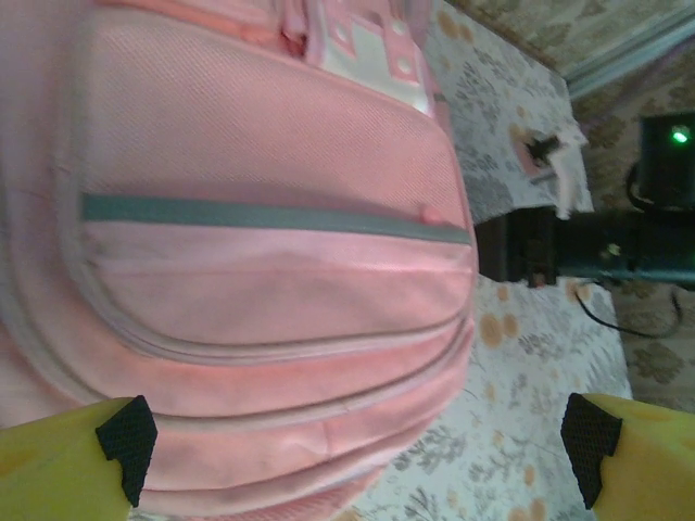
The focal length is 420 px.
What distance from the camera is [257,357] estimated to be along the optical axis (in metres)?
0.18

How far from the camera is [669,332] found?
686mm

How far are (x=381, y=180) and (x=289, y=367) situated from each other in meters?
0.12

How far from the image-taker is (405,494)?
35.6cm

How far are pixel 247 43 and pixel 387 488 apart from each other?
0.34 metres

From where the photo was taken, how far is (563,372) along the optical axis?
550 mm

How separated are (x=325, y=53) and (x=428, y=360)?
0.19 meters

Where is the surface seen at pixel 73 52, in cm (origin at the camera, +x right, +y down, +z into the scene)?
(-10.2, -7.7, 15.4)

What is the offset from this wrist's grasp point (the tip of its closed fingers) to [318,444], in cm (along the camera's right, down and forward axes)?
(-1.8, 5.6, 11.3)

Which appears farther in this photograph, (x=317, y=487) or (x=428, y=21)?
(x=428, y=21)

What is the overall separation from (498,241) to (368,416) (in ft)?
0.65

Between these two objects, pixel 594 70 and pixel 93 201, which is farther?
pixel 594 70

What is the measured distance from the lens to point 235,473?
18.2 centimetres

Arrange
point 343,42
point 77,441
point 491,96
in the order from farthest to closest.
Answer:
point 491,96 > point 343,42 > point 77,441

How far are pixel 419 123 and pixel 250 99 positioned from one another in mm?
127

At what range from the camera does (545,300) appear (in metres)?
0.56

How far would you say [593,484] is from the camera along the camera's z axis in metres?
0.08

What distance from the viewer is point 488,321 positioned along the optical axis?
477 mm

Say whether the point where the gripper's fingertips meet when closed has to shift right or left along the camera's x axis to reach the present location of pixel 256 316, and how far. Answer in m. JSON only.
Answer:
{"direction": "left", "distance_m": 0.041}

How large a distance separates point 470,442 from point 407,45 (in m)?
0.36

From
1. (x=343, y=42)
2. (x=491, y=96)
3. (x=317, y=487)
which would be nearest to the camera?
(x=317, y=487)

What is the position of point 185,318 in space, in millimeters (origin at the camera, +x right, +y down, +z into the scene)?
(-62, 21, 158)

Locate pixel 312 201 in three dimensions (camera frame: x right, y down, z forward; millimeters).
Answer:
(-20, -30, 212)

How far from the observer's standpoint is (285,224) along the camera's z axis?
0.18 meters

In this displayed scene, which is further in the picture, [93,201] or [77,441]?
[93,201]

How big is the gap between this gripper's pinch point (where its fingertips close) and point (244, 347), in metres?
0.09

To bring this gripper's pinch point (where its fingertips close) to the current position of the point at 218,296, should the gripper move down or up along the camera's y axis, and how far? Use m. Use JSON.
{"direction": "up", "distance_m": 0.020}
